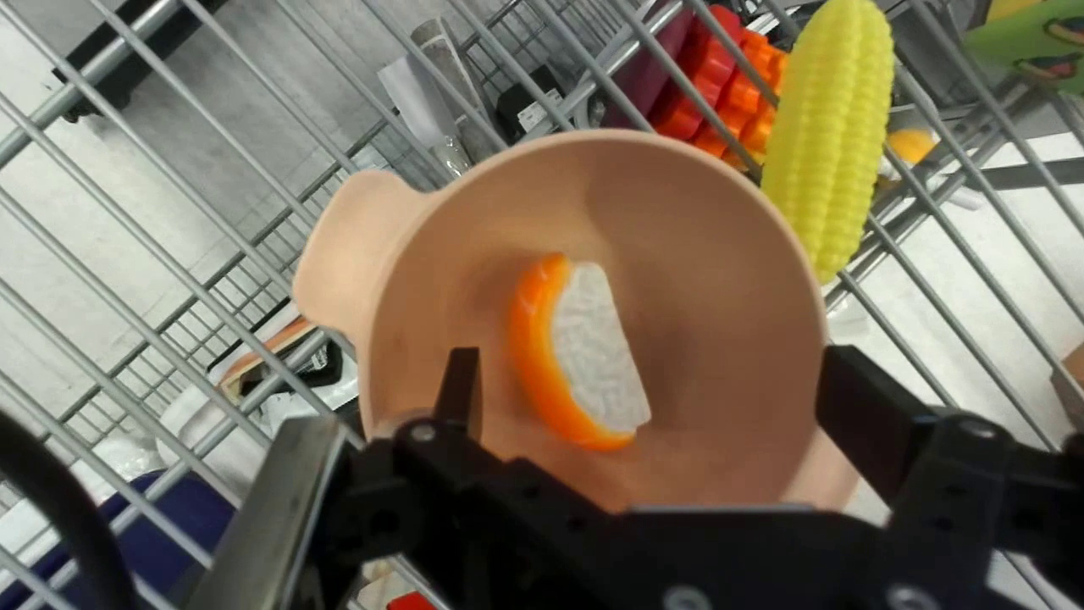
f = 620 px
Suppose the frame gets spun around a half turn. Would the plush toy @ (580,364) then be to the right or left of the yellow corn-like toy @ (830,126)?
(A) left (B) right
(B)

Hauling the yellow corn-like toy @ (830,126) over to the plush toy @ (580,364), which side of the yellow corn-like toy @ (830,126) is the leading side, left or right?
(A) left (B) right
(A)

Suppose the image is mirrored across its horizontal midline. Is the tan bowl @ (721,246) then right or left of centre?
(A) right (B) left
(A)

